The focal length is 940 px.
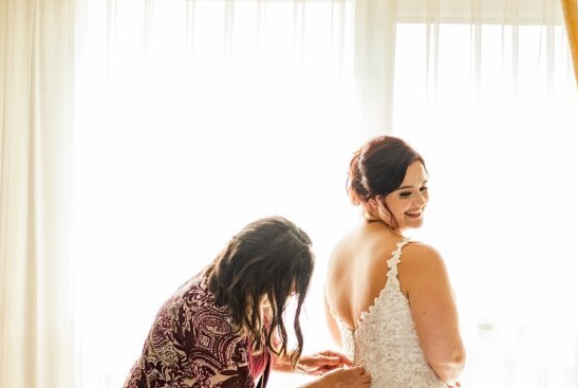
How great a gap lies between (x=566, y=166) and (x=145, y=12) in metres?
1.51

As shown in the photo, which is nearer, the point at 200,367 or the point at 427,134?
the point at 200,367

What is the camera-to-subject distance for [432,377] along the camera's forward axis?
2533 mm

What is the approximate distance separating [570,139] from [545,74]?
0.23 metres

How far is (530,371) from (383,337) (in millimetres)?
920

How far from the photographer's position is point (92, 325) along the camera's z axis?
10.2 ft

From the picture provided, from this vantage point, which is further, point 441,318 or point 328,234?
point 328,234

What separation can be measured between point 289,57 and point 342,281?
895 millimetres

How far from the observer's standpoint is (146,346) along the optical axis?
236 centimetres

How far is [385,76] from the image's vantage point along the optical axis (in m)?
3.17

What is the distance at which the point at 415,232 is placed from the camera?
3.20 meters

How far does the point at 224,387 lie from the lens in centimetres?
231

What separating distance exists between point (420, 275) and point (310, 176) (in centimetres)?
76

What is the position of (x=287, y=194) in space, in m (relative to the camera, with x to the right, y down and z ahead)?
(0.00, 0.00, 3.13)

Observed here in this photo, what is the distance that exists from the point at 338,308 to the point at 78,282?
0.95 m

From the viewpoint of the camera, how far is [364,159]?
2643 millimetres

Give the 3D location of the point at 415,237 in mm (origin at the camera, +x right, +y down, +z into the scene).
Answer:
(430, 147, 3199)

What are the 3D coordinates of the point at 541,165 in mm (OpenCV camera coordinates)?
(857, -96, 3212)

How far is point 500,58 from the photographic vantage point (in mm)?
3223

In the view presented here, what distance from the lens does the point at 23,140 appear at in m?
3.07
